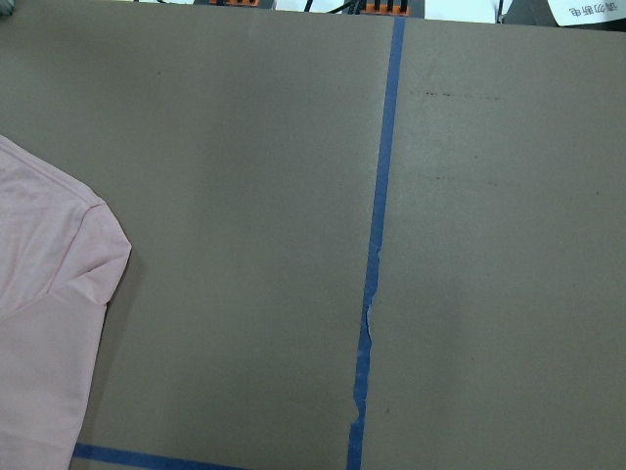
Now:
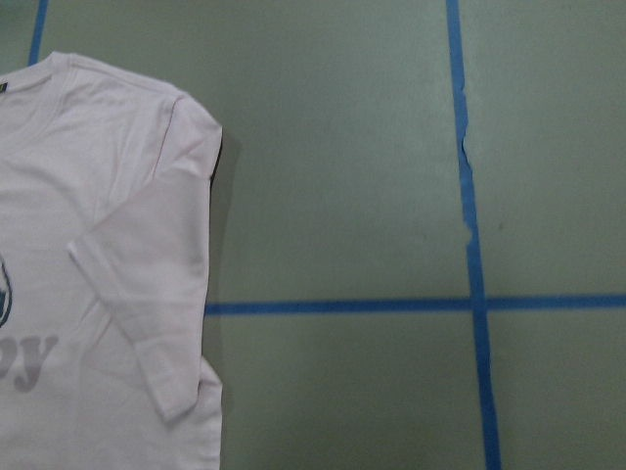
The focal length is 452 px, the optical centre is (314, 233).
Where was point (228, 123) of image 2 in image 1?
[140, 242]
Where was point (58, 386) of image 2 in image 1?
out of view
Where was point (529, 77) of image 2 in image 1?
[444, 252]
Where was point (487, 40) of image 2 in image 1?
[411, 204]
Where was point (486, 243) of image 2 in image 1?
[372, 425]
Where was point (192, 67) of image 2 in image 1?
[112, 173]
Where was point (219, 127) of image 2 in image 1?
[128, 247]
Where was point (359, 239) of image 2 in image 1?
[247, 398]
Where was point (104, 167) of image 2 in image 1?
[0, 268]
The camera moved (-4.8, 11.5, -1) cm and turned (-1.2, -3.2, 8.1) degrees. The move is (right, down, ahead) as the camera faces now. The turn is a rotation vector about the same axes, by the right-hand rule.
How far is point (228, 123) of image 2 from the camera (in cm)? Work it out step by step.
In image 1: (140, 242)
Lens distortion: small
Corrected for the turn = (140, 242) rotated by (1.2, 3.2, -8.1) degrees = (171, 255)
Disparity in y = 255 - 123 = 132 px
Pixels from centre = 255 - 233 = 22 px
Depth = (focal length · move down - pixels from centre · move ahead) / disparity = (452 · 11.5 - 22 · (-1)) / 132 = (5198 - (-22)) / 132 = 5220 / 132 = 39.5 cm
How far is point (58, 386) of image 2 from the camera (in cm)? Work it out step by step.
In image 1: out of view, so can't triangulate
Estimated depth ≈ 35.7 cm
